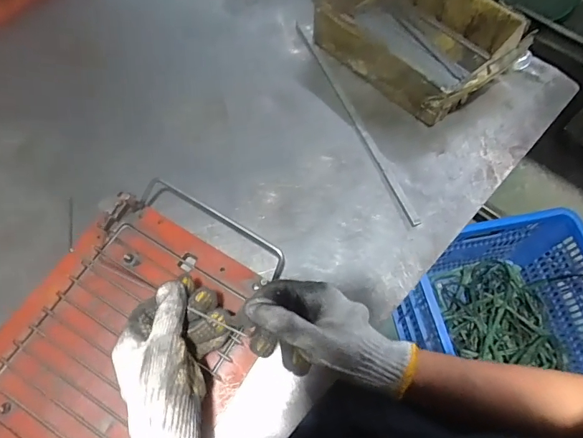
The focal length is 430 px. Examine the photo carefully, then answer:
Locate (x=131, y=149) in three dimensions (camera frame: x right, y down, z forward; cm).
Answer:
(-21.0, -9.1, 56.6)

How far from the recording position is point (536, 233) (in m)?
1.04

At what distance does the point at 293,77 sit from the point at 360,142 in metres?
0.13

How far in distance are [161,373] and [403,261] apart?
0.30 meters

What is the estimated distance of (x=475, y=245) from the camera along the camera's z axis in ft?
3.71

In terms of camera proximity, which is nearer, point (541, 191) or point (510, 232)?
point (510, 232)

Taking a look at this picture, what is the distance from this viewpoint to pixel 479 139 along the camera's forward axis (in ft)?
1.88

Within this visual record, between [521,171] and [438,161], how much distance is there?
0.95 metres

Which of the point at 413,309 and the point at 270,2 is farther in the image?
the point at 413,309

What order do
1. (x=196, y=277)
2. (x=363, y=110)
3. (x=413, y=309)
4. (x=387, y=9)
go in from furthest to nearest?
1. (x=413, y=309)
2. (x=387, y=9)
3. (x=363, y=110)
4. (x=196, y=277)

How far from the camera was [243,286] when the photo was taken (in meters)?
0.47

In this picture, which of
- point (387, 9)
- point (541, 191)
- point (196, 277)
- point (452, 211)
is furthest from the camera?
point (541, 191)

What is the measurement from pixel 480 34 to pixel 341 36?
20.3 centimetres

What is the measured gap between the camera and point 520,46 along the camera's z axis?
538mm

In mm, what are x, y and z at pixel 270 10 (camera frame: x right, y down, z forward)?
(-32, -319, 660)

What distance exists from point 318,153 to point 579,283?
0.81 metres

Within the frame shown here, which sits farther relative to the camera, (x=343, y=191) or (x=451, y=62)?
(x=451, y=62)

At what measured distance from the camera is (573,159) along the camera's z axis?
1.27m

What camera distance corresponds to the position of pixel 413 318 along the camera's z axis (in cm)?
101.5

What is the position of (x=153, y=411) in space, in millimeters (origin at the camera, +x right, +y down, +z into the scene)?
(-103, 143, 321)

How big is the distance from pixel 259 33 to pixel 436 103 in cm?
28.0

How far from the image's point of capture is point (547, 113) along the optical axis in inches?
23.19

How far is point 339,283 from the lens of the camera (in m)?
0.49
